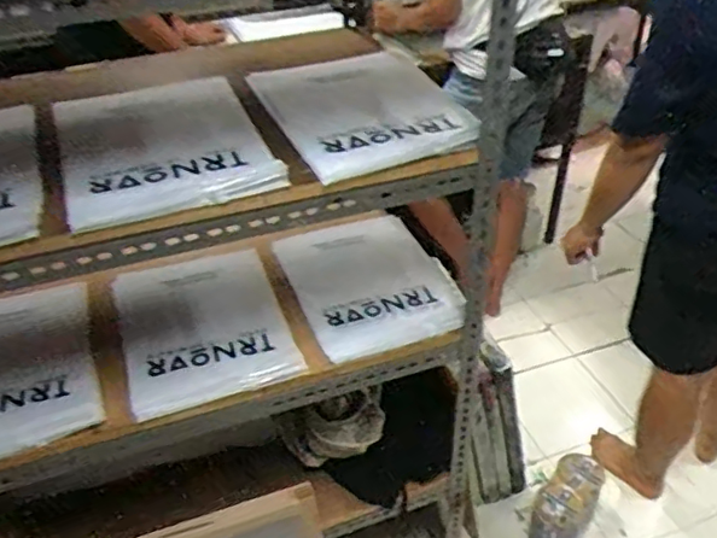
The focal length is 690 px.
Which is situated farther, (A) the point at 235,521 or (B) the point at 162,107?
(A) the point at 235,521

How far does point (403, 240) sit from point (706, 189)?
22.11 inches

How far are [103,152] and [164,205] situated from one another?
158 millimetres

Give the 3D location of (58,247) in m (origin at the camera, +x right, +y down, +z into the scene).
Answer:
(-0.323, -0.023, 0.744)

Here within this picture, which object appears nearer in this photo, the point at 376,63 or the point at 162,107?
the point at 162,107

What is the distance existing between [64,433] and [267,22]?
166.4 cm

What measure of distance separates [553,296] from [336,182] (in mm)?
1673

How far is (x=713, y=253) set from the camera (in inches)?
48.83

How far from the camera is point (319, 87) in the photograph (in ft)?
3.493

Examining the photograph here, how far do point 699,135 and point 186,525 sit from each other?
1.047 m

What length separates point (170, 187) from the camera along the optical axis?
808mm

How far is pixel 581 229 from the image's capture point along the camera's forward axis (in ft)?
4.434

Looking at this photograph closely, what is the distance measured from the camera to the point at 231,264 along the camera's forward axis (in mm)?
1213

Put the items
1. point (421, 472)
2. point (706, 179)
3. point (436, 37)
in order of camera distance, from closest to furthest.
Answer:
point (706, 179)
point (421, 472)
point (436, 37)

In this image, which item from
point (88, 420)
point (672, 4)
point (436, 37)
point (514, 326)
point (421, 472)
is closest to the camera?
point (88, 420)

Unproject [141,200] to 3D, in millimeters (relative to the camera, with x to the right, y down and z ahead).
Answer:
(-250, -79, 799)

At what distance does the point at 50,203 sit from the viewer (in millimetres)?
767

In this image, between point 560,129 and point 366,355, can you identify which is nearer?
point 366,355

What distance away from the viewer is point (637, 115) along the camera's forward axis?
3.797 feet

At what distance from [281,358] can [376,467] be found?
0.367 m

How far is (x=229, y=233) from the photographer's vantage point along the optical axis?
82.5cm

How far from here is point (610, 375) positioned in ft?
6.901

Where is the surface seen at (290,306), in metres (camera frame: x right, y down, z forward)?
(-0.114, 0.063, 1.154)
